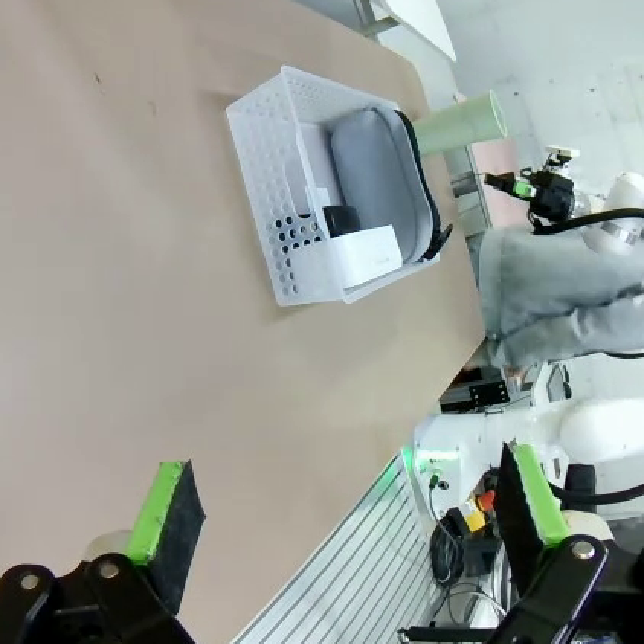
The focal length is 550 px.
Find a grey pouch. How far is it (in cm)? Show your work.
Location: (374, 142)
Opposite edges: (357, 111), (417, 262)
Apparent size = sqrt((417 - 357)^2 + (262 - 111)^2) = 162 px
Actual size: about 18.9 cm
Depth = focal length * actual size / apparent size = 550 * 18.9 / 162 = 64.2 cm
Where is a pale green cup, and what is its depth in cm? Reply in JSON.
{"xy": [473, 122], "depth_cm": 88.5}
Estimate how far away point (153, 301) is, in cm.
38.0
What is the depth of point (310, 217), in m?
0.460
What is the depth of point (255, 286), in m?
0.483
